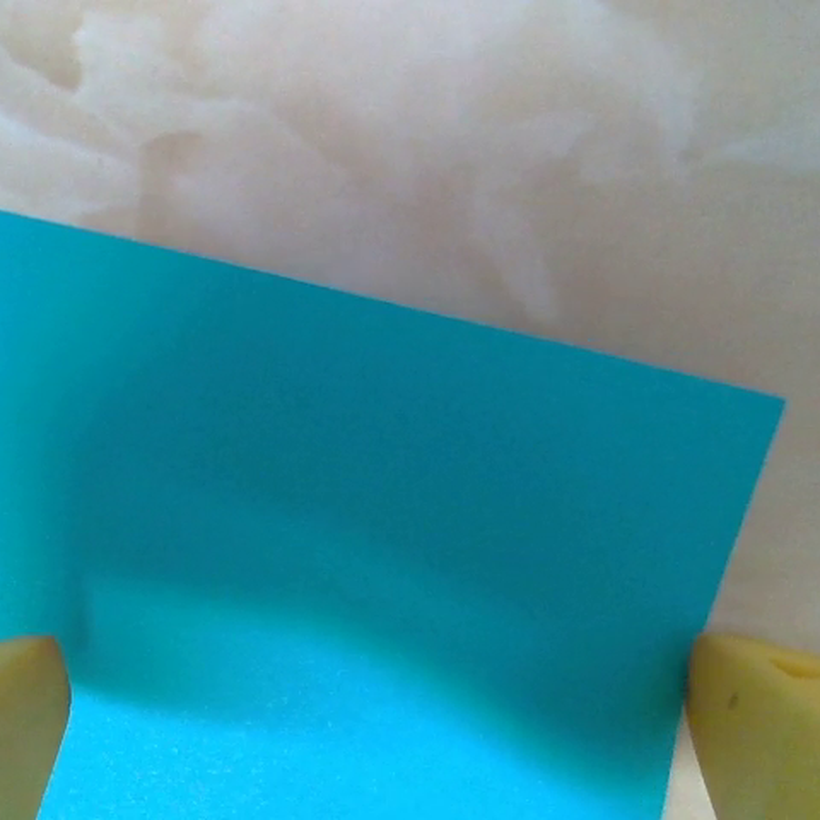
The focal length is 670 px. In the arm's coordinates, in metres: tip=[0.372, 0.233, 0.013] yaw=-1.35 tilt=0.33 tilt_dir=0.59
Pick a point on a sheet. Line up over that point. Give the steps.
Sheet: pixel (335, 564)
Going straight down, the gripper lands at: (377, 655)
Gap right in the picture: about -0.006 m
Gap up in the picture: about 0.014 m
Picture right, in the arm's axes = (cos(yaw), sin(yaw)) = (cos(-1.35), sin(-1.35)) = (0.219, -0.976)
Picture up, in the arm's axes = (-sin(yaw), cos(yaw)) = (0.976, 0.219)
Move = gap right * picture right + gap up * picture up = -0.006 * (0.219, -0.976) + 0.014 * (0.976, 0.219) = (0.012, 0.009) m
New position = tip + move = (0.372, 0.233) + (0.012, 0.009) = (0.384, 0.242) m
Distance to move = sqrt(0.012^2 + 0.009^2) = 0.015 m
Lined up before moving (within 0.02 m)? 0.015 < 0.02, so yes
